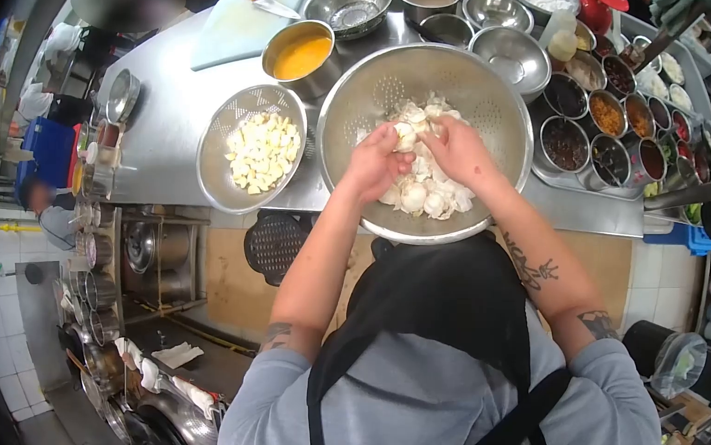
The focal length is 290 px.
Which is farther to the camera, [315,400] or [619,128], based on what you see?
[619,128]

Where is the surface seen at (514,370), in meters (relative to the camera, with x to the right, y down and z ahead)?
(0.127, 0.121, 0.183)

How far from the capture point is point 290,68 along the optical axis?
1.939 feet

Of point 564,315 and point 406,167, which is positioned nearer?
point 564,315

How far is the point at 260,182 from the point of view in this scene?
25.13 inches

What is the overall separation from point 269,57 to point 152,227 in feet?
3.716

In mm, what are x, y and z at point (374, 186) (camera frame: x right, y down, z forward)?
(27, -53, 420)

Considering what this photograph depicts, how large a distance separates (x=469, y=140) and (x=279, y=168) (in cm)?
42.4

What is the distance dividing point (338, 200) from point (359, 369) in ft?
0.813

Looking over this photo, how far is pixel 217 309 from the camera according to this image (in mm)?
1604

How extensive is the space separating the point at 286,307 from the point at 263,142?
1.388ft

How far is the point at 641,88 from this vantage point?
1.692ft

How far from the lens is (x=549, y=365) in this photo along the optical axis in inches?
7.38

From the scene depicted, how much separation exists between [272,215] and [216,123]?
48.3 centimetres

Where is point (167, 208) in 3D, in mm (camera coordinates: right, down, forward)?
(-1329, -106, 1694)

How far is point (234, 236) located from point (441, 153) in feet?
4.755

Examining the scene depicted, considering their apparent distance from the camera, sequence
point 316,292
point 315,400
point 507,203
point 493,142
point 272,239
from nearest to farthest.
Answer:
point 315,400 < point 507,203 < point 316,292 < point 493,142 < point 272,239

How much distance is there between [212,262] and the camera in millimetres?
1603

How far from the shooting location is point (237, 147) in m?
0.658

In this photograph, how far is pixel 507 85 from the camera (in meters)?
0.414

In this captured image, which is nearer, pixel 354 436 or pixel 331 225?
pixel 354 436

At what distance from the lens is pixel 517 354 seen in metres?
0.197

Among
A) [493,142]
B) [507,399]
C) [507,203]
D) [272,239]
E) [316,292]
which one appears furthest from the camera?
[272,239]
